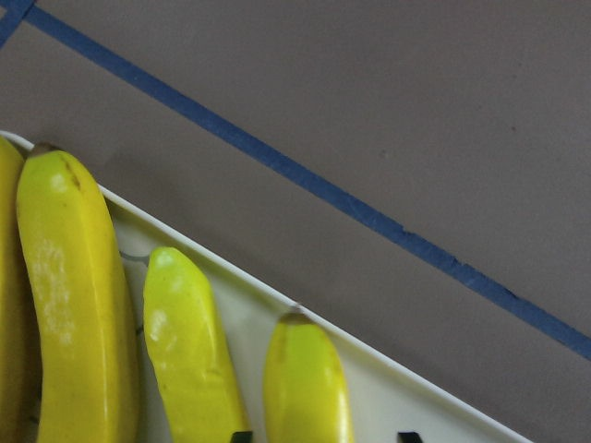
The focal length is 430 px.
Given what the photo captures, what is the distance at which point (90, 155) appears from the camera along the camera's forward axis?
8.67 inches

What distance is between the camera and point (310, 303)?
21.4cm

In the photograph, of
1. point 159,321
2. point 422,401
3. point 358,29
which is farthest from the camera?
point 358,29

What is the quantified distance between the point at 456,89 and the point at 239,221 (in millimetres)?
136

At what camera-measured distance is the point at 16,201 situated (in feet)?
0.60

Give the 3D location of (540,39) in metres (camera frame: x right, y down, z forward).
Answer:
(0.135, -0.102, 0.236)

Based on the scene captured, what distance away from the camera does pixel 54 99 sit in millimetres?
223

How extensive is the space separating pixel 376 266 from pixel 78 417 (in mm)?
146

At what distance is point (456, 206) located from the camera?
222mm

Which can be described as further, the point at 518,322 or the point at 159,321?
the point at 518,322

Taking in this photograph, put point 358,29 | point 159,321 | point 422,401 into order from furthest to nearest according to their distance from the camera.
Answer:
point 358,29 → point 422,401 → point 159,321

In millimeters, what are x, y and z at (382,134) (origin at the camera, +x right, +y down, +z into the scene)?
(46, -47, 226)

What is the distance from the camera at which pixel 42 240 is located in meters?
0.18

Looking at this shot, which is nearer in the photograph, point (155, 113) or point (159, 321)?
point (159, 321)

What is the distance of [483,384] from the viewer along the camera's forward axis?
211 millimetres

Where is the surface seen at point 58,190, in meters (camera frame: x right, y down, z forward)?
(-0.100, -0.014, 0.180)

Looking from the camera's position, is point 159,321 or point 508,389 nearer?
point 159,321

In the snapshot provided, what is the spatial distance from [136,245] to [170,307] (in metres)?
0.05

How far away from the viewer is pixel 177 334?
0.18m

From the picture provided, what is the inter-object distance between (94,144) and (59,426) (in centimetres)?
13.2

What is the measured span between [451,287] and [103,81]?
0.21m

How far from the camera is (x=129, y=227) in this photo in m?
0.21

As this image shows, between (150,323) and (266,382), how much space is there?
0.180ft
